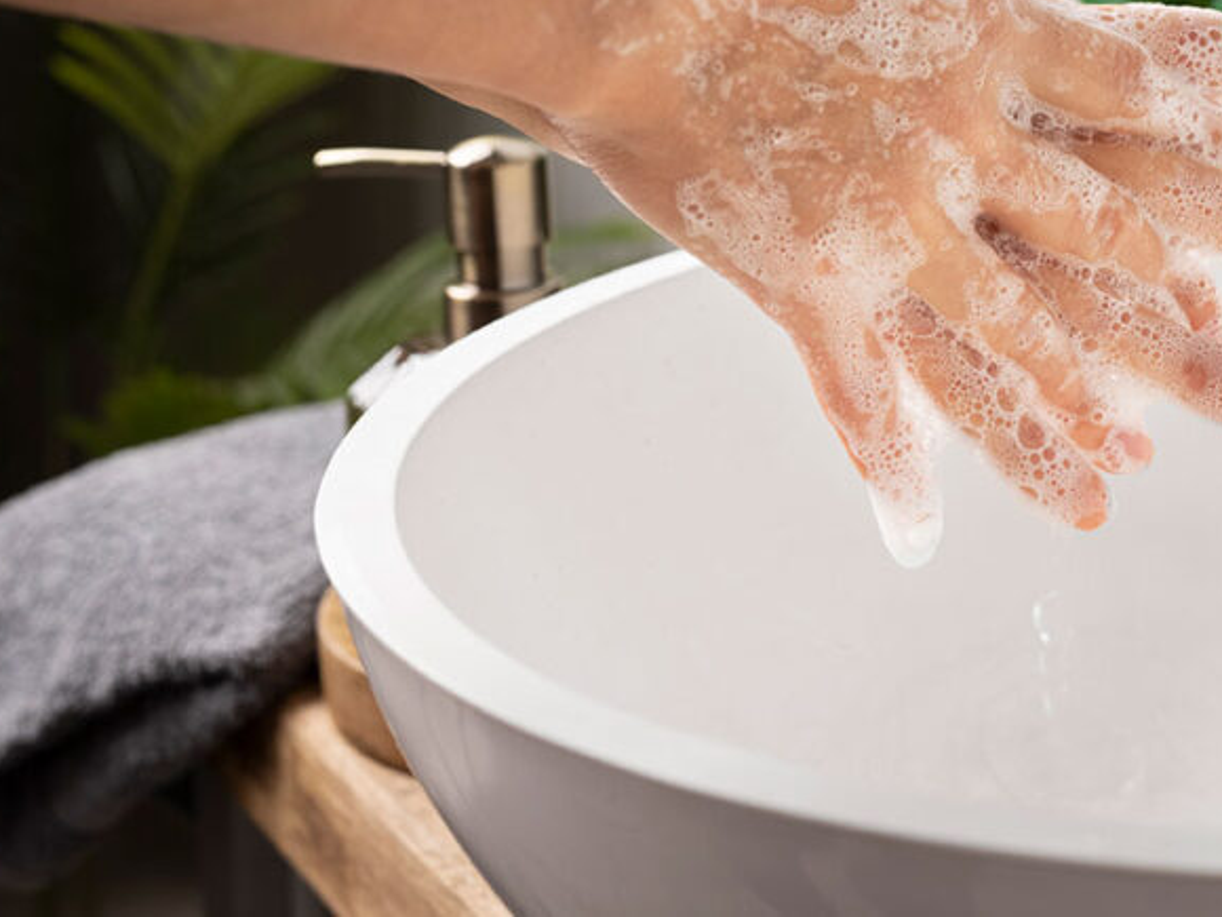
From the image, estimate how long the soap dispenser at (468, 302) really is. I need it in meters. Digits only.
0.170
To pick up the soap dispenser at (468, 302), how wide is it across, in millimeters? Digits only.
74
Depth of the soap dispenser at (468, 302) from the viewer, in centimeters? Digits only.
85.3
